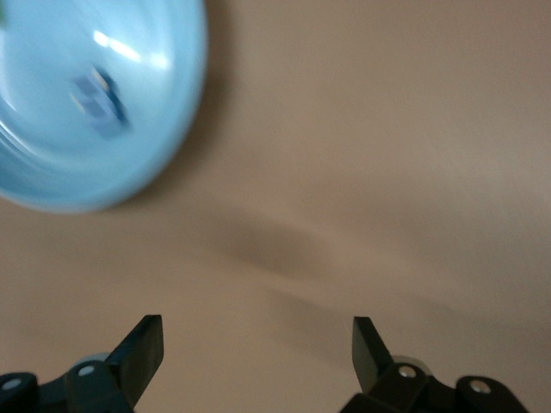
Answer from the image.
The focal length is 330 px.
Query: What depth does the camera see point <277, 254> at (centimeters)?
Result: 21.7
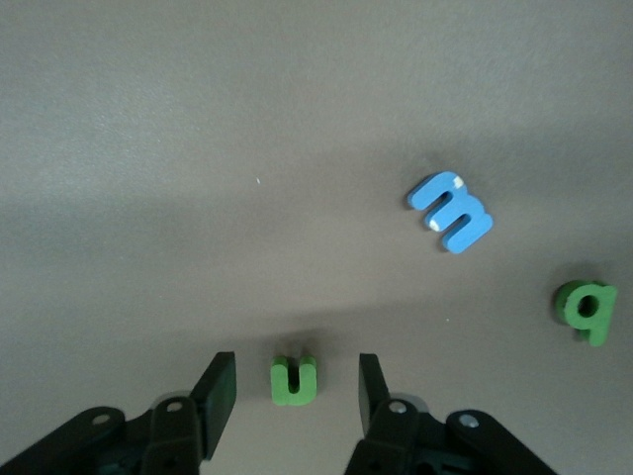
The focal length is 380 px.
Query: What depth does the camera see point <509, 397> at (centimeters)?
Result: 20.1
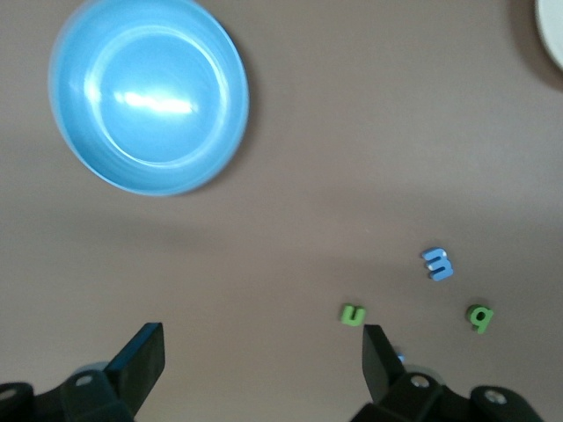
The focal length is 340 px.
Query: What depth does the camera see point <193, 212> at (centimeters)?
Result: 38.2
